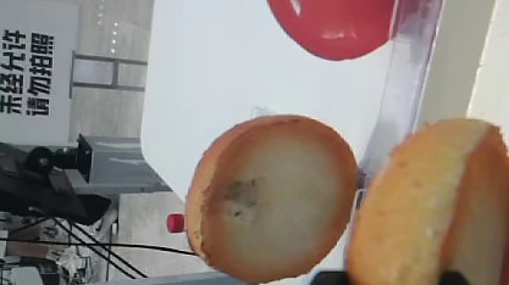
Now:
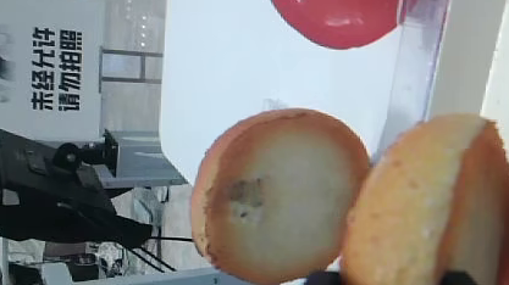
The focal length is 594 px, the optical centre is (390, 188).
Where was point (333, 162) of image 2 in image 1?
[324, 167]
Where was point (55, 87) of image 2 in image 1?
[24, 90]
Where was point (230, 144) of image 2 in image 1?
[227, 146]
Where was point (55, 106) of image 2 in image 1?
[23, 110]
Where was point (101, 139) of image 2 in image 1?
[75, 144]
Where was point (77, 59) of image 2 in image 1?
[48, 63]
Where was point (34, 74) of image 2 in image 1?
[3, 77]
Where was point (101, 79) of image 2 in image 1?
[72, 85]
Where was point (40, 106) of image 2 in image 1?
[8, 110]
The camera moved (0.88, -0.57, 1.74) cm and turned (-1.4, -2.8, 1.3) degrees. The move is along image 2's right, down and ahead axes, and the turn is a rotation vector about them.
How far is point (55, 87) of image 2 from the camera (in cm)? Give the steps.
Match in image 1: (24, 90)
Lens distortion: small
With the camera's turn undone = (24, 90) rotated by (1.4, 2.8, -1.3) degrees = (59, 86)
Parallax in x = 59 − 55 = 4 px, too small to triangulate
Estimated depth ≈ 223.4 cm
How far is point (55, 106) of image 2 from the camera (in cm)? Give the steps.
Match in image 1: (23, 110)
Lens distortion: small
With the camera's turn undone = (23, 110) rotated by (1.4, 2.8, -1.3) degrees = (59, 105)
Parallax in x = 59 − 55 = 4 px, too small to triangulate
Estimated depth ≈ 224.6 cm
